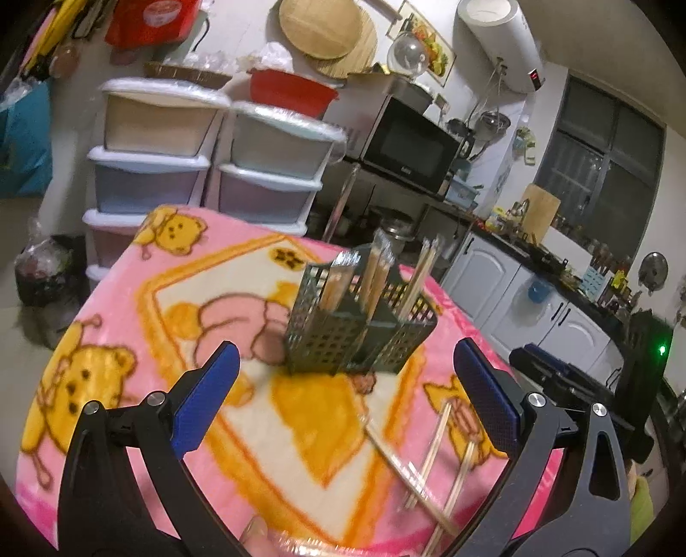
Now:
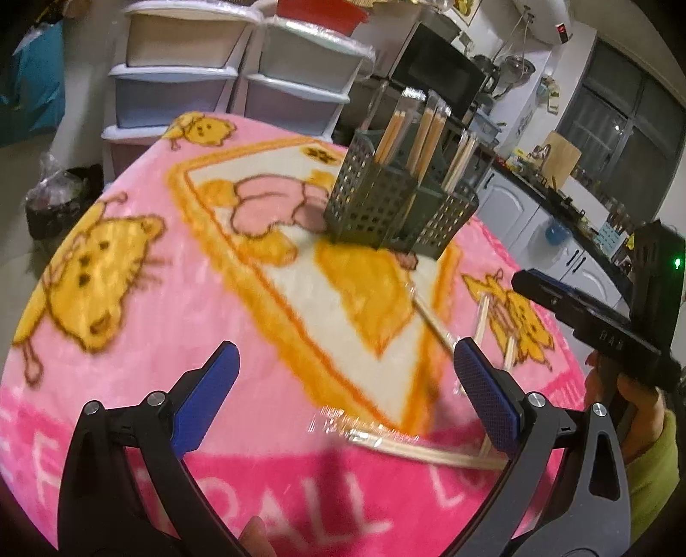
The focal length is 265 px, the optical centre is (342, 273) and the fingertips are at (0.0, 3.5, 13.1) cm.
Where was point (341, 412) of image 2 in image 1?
[289, 533]
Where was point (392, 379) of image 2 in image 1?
[336, 506]
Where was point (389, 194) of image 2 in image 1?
[340, 333]
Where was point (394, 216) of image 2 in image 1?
[348, 347]
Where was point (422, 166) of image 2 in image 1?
[371, 302]
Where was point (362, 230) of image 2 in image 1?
[317, 362]
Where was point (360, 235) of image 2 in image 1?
[316, 365]
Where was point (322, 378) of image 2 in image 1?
[274, 506]
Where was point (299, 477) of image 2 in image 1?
out of view
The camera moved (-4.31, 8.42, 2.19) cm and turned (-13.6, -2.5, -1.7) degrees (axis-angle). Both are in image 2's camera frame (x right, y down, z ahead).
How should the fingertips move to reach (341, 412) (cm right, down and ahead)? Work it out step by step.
Same point in image 1: (289, 533)
Lens distortion: too large to triangulate
Estimated depth ≈ 16.7 cm
Right of the camera ≈ 0.0 cm
Down from the camera ≈ 9.7 cm
Offset = (right, down, depth) − fingertips = (0.0, 9.7, 16.7) − (0.0, 3.5, 13.1) = (0.0, 6.2, 3.6) cm
Between the fingers? no
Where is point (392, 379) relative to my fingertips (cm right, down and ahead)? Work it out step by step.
Same point in image 1: (336, 506)
Lens distortion: too large to triangulate
Estimated depth ≈ 20.2 cm
Right of the camera ≈ 4.1 cm
Down from the camera ≈ 8.7 cm
Offset = (right, down, depth) − fingertips = (4.1, 8.7, 20.2) − (0.0, 3.5, 13.1) = (4.1, 5.2, 7.1) cm
Between the fingers? no
